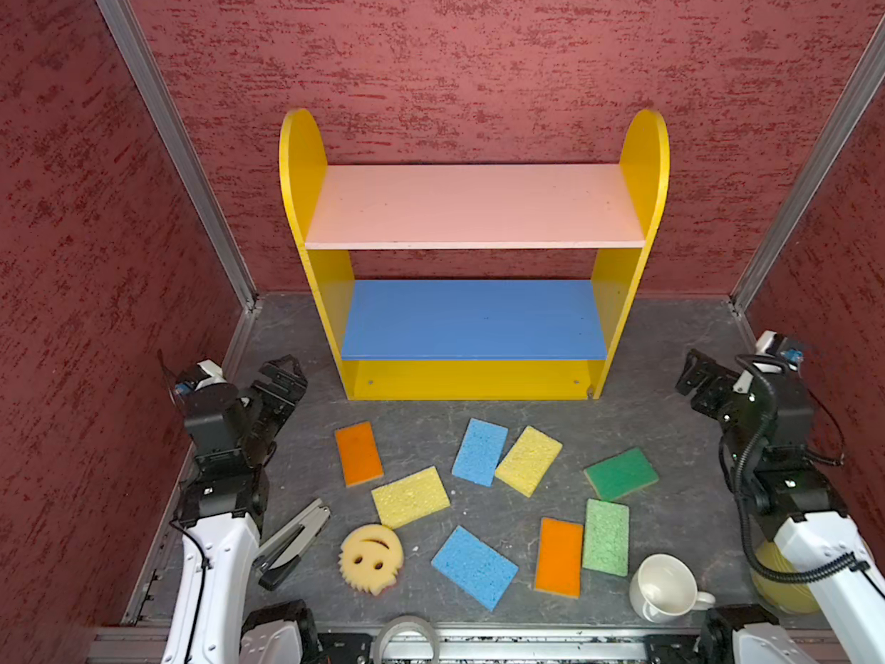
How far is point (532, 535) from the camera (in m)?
0.877
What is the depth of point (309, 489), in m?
0.927
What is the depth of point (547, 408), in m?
1.038
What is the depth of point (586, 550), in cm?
84.4
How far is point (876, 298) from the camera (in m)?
0.869
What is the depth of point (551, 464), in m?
0.954
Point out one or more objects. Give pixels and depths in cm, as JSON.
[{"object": "white ceramic mug", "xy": [661, 585], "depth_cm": 81.7}, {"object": "yellow smiley face sponge", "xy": [374, 548], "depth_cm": 82.7}, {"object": "orange sponge", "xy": [559, 550], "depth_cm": 85.0}]
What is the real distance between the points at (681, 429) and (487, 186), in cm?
59.2
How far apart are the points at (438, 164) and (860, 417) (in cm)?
88.8
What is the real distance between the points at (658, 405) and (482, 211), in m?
0.562
